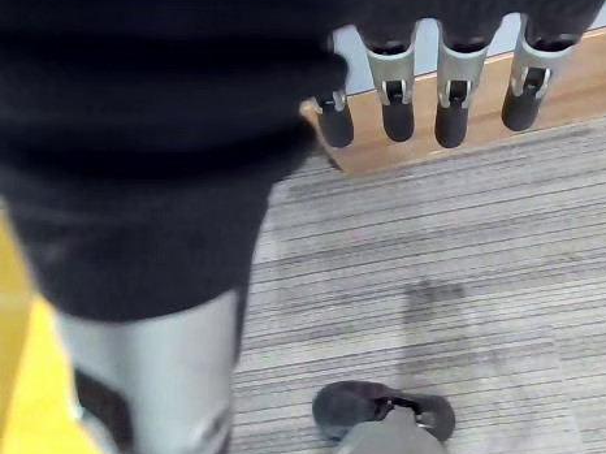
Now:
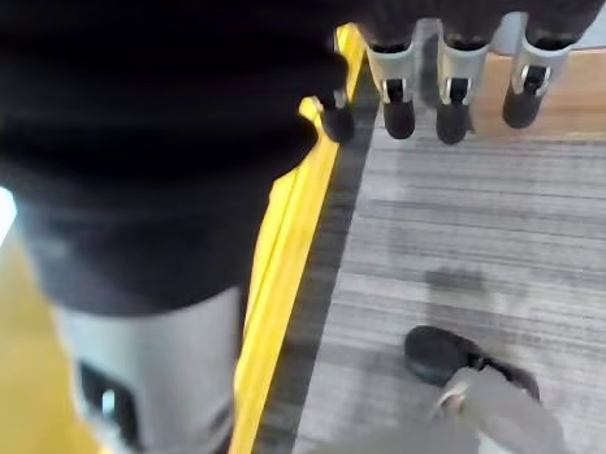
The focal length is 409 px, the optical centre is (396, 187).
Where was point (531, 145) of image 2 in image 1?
[399, 171]
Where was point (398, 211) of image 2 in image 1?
[283, 269]
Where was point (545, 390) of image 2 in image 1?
[459, 409]
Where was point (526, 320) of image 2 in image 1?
[428, 345]
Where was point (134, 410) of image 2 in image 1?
on the gripper
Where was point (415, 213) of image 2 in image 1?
[301, 267]
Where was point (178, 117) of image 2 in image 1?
on the gripper
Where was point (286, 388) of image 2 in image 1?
out of view
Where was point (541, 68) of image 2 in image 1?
on the gripper
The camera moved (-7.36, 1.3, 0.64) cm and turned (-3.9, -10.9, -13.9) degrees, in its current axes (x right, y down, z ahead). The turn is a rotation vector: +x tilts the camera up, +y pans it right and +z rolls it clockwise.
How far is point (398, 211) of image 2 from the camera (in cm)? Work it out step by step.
Match in image 1: (283, 269)
Lens distortion: small
Corrected for the turn = (283, 269) rotated by (3.9, 10.9, 13.9) degrees = (351, 219)
Shift in x = 351 - 398 = -47 px
Pixels from centre = 351 - 396 = -45 px
Depth = (focal length * move right - pixels from centre * move ahead) / shift = (409 * (-7.36) - (-45) * 0.64) / (-47) = (-3010.24 - (-28.8)) / (-47) = -2981.44 / (-47) = 63.4 cm
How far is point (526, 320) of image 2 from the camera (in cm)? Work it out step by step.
Match in image 1: (428, 345)
Lens distortion: small
Corrected for the turn = (428, 345) rotated by (3.9, 10.9, 13.9) degrees = (470, 330)
Shift in x = 470 - 526 = -56 px
Pixels from centre = 470 - 396 = 74 px
Depth = (focal length * move right - pixels from centre * move ahead) / shift = (409 * (-7.36) - 74 * 0.64) / (-56) = (-3010.24 - 47.36) / (-56) = -3057.6 / (-56) = 54.6 cm
